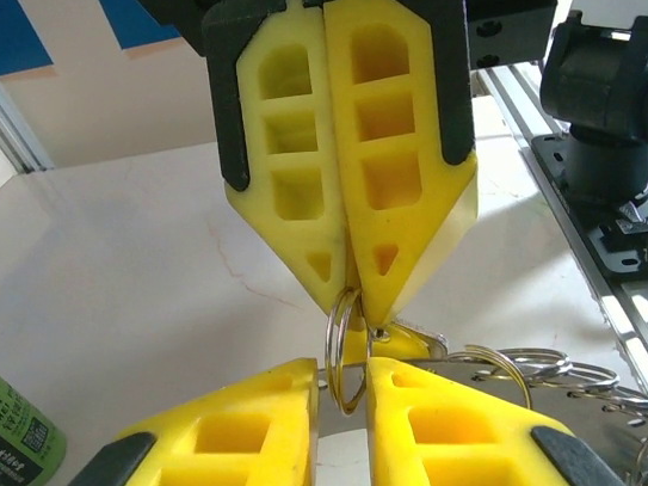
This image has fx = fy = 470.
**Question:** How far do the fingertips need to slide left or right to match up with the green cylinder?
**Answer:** 0.197 meters to the left

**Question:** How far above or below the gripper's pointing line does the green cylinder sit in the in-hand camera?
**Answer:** 0.179 meters down

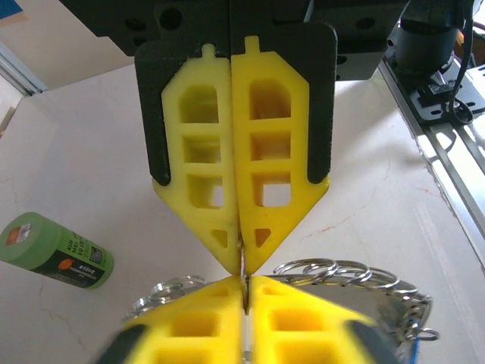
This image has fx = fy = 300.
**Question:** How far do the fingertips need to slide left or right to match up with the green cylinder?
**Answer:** 0.191 meters to the left

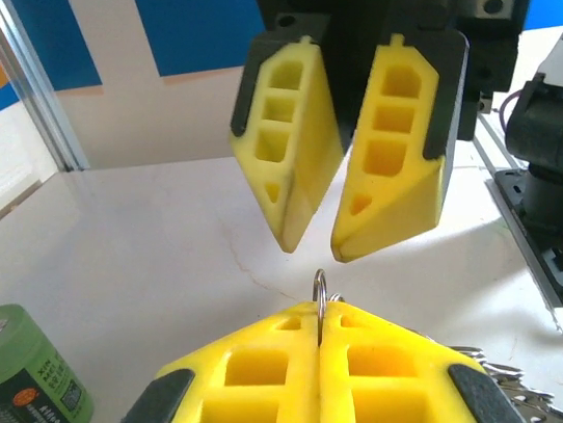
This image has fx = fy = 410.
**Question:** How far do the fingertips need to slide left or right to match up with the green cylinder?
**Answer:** 0.192 meters to the left

